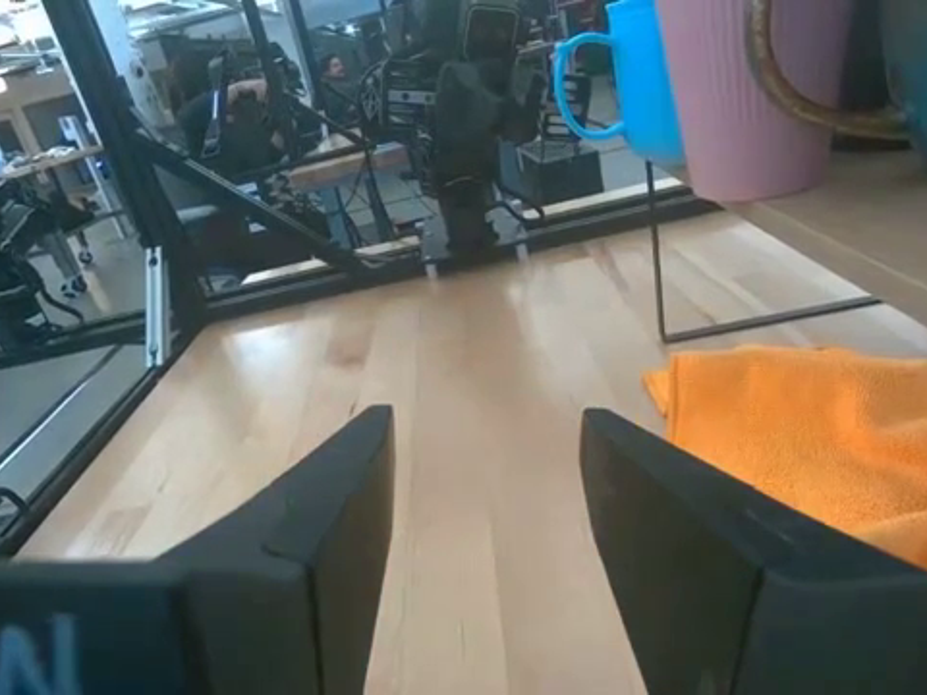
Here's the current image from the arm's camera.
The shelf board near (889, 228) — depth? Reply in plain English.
In this image, the depth of the shelf board near (889, 228) is roughly 215 millimeters.
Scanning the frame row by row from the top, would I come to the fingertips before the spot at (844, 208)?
No.
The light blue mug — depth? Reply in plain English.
In this image, the depth of the light blue mug is roughly 351 millimeters.
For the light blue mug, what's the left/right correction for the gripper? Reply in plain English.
Seen from the wrist camera, the light blue mug is offset from the fingertips by 115 millimeters right.
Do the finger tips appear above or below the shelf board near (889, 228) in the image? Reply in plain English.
The finger tips appear below the shelf board near (889, 228) in the image.
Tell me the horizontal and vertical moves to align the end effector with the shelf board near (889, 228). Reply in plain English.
Pointing the fingers straight at the shelf board near (889, 228) calls for a shift of 150 millimeters right and 18 millimeters up.
